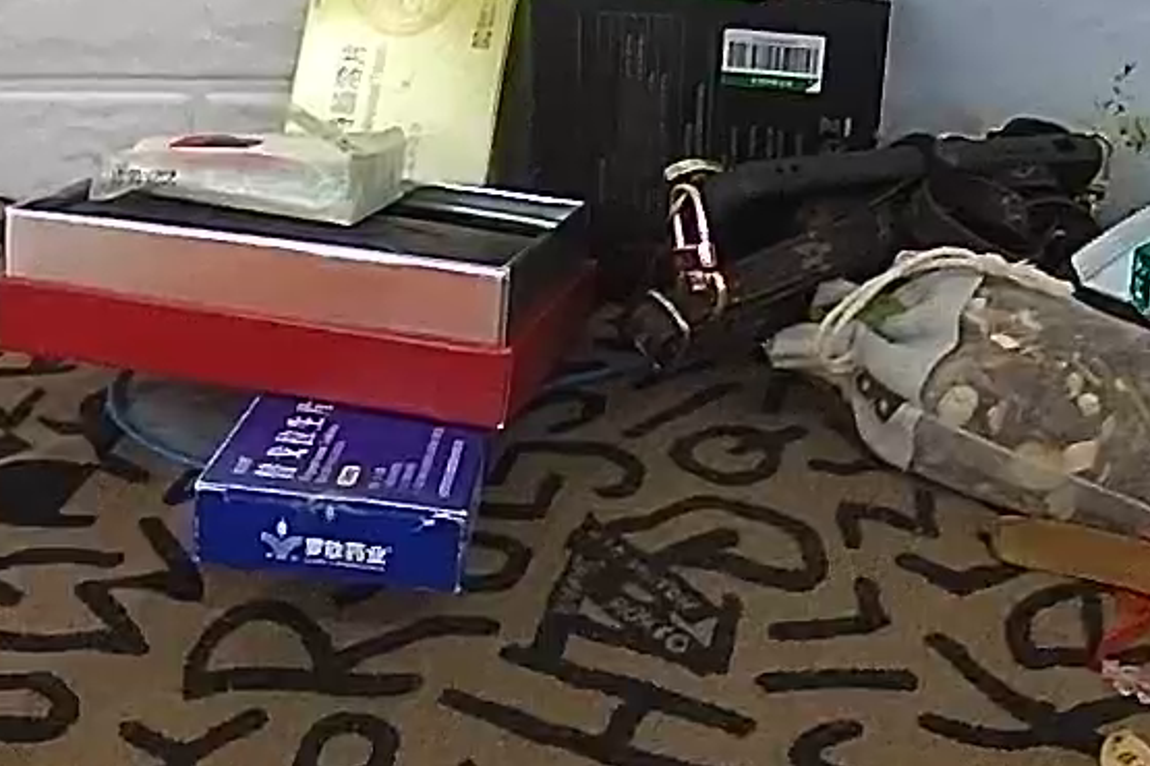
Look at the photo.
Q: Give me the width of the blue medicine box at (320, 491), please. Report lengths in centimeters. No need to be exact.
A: about 6cm
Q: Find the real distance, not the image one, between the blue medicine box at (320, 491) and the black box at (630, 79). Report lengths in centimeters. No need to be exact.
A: about 18cm
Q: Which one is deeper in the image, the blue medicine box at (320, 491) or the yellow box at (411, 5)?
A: the yellow box
